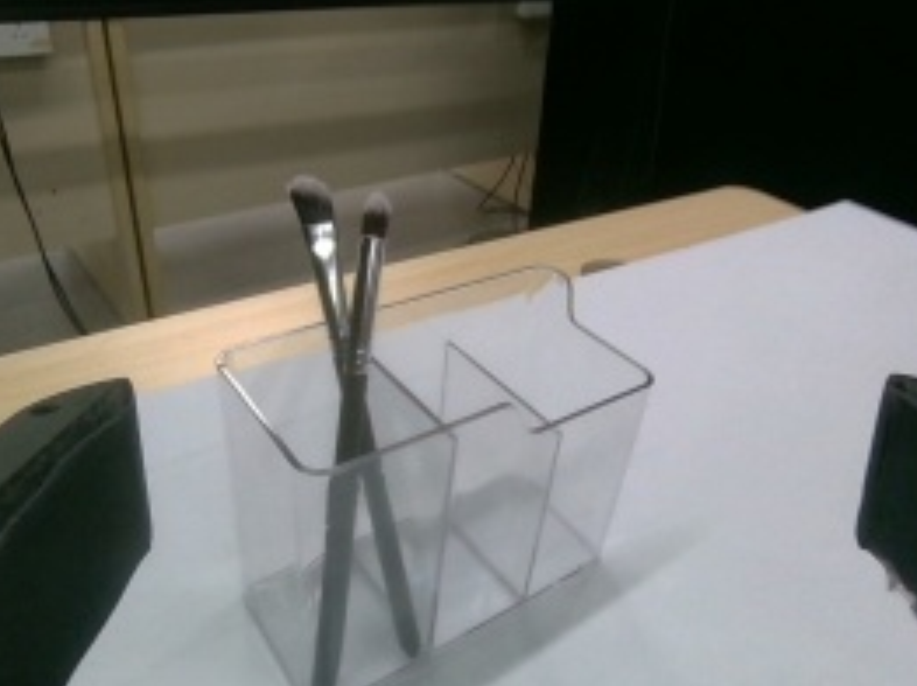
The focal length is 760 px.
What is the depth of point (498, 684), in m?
0.247
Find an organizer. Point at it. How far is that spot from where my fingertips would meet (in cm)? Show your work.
Where the fingertips would meet: at (489, 407), depth ~ 11.4 cm
Organizer: at (523, 474), depth ~ 22.7 cm
Ahead = object depth - fingertip depth = 22.7 - 11.4 = 11.3 cm
Right of the fingertips ~ 2.0 cm
Down from the fingertips ~ 2.8 cm
Straight-line distance = sqrt(ahead**2 + right**2 + down**2) = sqrt(11.3**2 + 2.0**2 + 2.8**2) = 11.8 cm
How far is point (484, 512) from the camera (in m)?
0.225
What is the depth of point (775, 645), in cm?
26.7
